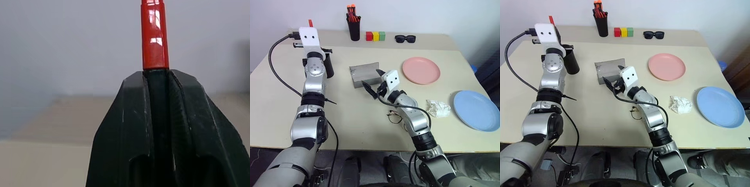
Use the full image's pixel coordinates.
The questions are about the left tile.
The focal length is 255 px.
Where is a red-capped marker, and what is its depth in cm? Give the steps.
Location: (154, 29)
Endpoints: (141, 30), (166, 29)
Apparent size = sqrt((166 - 141)**2 + (30 - 29)**2) = 25 px
Actual size ~ 1.0 cm
Distance from the camera = focal length * actual size / apparent size = 255 * 1.0 / 25 = 10.2 cm
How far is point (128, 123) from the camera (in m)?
0.066
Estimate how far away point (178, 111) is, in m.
0.070
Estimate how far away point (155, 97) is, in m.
0.089
